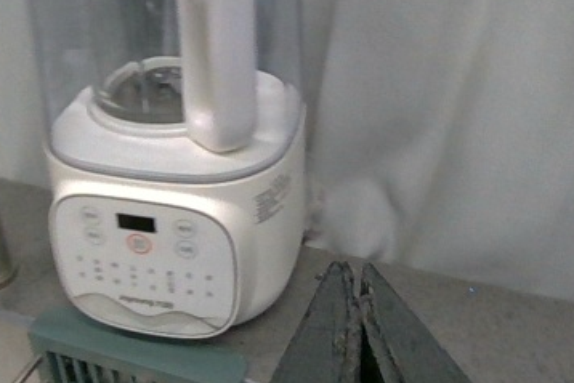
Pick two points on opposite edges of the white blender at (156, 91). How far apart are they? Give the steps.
Physical size ≈ 20.8 cm
Edge pixels: (46, 95), (300, 87)
Apparent size = sqrt((300 - 46)^2 + (95 - 87)^2) = 254 px
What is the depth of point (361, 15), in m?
0.55
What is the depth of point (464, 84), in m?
0.56
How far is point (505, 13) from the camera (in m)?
0.51
